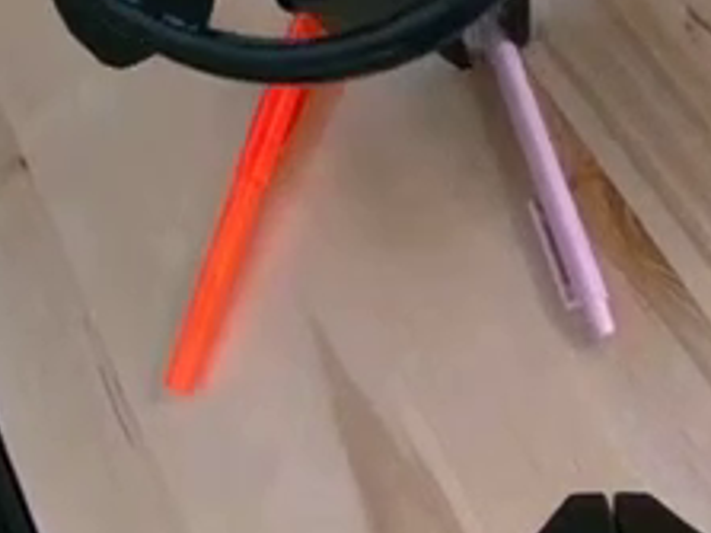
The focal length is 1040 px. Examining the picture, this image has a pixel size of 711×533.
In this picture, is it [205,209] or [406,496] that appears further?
[205,209]

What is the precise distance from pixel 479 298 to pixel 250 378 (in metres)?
0.083

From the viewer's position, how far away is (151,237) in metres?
0.388

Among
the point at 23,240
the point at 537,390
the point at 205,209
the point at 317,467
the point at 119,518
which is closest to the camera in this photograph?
the point at 537,390

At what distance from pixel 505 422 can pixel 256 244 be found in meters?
0.112

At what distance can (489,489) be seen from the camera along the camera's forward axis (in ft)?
0.993

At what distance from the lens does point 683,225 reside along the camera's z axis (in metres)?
0.301

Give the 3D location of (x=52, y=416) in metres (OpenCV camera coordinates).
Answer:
(-0.105, 0.054, 0.383)

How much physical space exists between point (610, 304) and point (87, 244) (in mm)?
199

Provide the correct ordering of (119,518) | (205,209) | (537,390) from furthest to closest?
(205,209), (119,518), (537,390)

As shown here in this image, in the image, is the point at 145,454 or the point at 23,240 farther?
the point at 23,240

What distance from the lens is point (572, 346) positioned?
305 millimetres

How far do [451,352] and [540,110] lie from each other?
8.4 centimetres

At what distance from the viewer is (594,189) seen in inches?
12.52

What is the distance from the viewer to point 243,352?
0.356 metres

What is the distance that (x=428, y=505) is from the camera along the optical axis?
31.0cm

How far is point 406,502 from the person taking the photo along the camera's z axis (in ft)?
1.029

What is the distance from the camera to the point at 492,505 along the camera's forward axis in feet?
0.987

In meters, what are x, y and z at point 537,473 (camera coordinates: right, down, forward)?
(0.054, 0.061, 0.298)

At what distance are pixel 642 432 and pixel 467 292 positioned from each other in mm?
72

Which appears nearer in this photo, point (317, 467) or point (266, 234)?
point (317, 467)

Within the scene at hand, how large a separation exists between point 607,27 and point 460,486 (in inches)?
6.05

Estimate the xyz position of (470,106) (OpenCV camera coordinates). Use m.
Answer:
(0.039, -0.052, 0.346)
